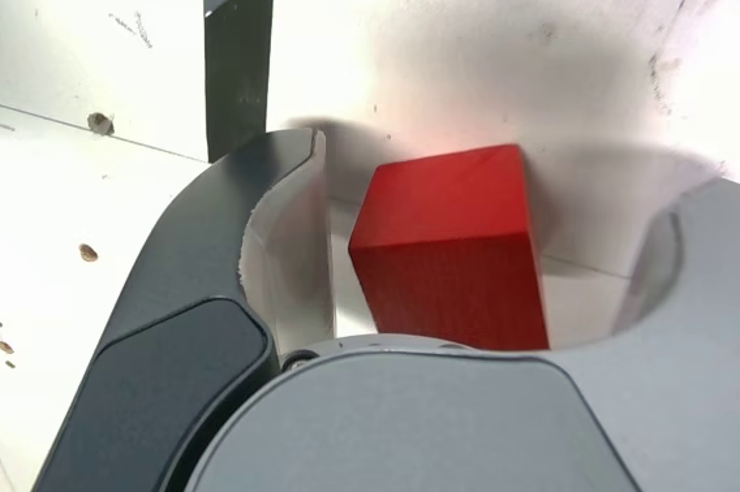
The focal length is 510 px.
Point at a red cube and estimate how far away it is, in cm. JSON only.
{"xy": [454, 247], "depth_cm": 11.1}
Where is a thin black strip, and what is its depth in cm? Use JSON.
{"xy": [240, 14], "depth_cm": 13.8}
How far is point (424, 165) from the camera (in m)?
0.14
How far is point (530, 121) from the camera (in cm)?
13.2
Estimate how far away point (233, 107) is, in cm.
15.5
